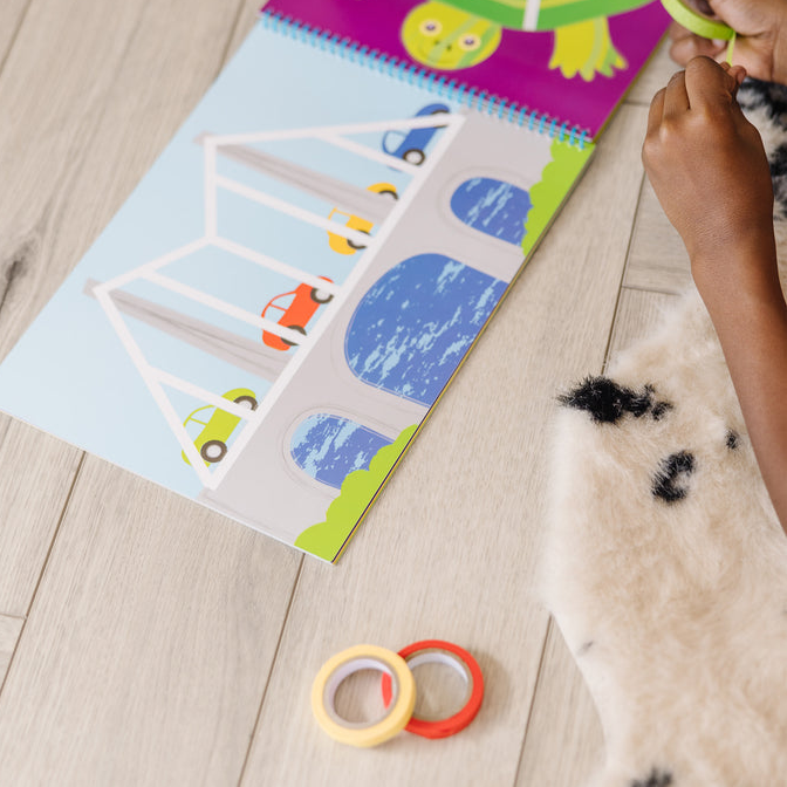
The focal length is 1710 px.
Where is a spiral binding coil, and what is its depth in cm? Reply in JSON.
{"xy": [424, 80], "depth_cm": 105.2}
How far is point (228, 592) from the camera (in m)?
0.912
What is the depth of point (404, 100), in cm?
105.0
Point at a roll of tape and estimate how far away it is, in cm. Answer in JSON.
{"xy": [392, 704], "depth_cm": 86.3}
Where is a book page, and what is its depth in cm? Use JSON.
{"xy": [289, 291], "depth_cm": 98.7}
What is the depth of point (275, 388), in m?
0.956
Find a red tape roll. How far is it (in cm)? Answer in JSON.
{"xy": [458, 664], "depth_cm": 88.3}
